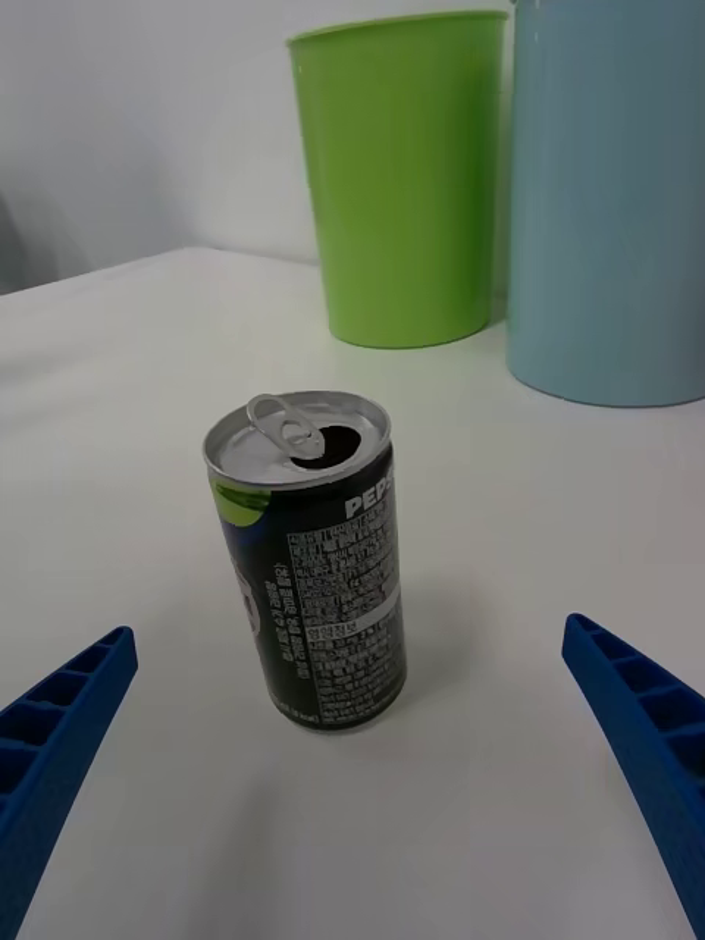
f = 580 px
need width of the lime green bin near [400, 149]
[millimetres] The lime green bin near [400, 149]: about 143 millimetres.
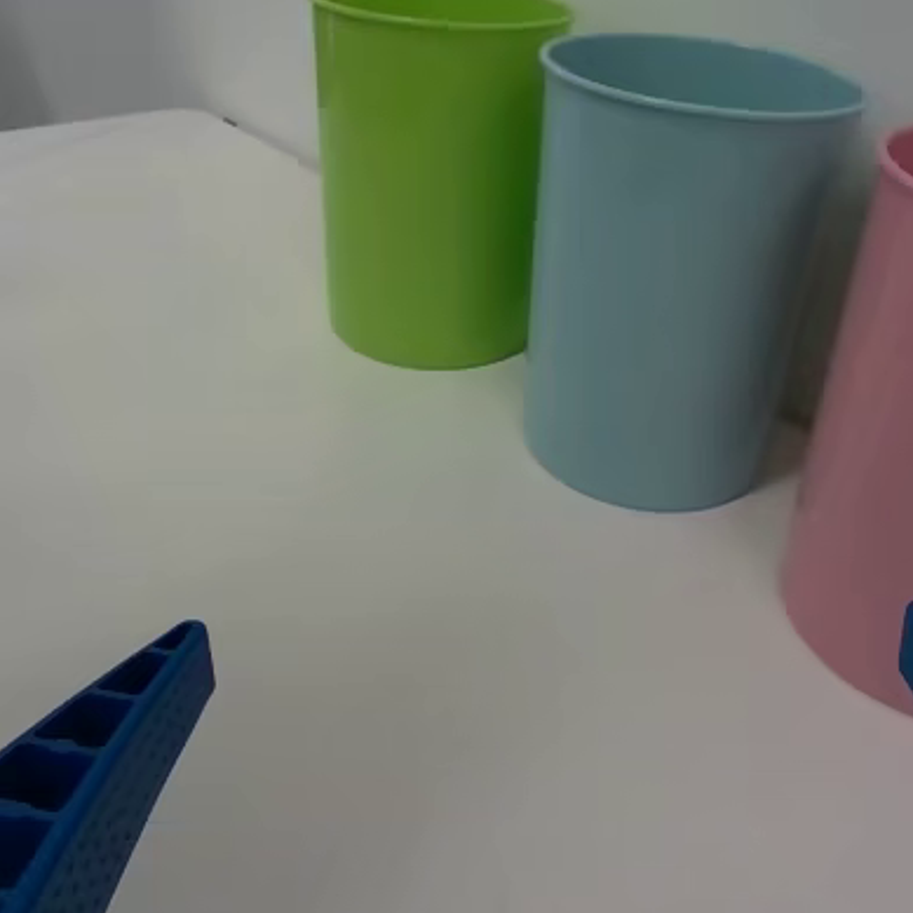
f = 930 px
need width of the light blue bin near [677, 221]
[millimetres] The light blue bin near [677, 221]: about 138 millimetres.
